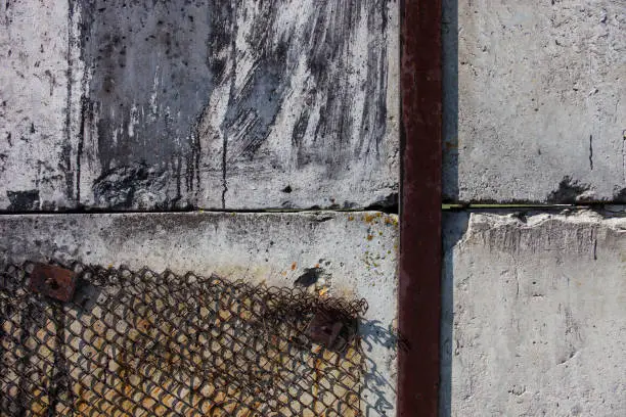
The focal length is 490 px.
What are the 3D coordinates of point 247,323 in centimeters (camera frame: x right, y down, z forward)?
(-28, 49, 210)

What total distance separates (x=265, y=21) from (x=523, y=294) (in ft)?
5.38

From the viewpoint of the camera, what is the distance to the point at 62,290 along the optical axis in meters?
2.10

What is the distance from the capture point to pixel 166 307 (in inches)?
83.3

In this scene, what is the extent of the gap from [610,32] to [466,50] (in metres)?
0.64

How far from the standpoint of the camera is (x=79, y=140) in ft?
7.23

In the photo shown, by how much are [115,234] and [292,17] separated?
1.24 m

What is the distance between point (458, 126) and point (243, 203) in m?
1.00

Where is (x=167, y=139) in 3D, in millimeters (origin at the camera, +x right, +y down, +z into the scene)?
(-649, -308, 2193)

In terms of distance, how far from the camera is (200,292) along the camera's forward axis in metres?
2.11

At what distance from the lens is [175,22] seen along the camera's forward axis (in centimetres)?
222

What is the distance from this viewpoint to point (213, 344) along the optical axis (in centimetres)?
211

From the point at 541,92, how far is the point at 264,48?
1.23 metres

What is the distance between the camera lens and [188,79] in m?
2.21

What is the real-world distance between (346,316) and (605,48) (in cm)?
163

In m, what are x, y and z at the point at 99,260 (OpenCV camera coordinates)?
(-0.94, 0.23, 2.16)

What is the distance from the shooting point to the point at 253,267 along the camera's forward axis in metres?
2.13

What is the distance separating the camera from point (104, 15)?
222 centimetres
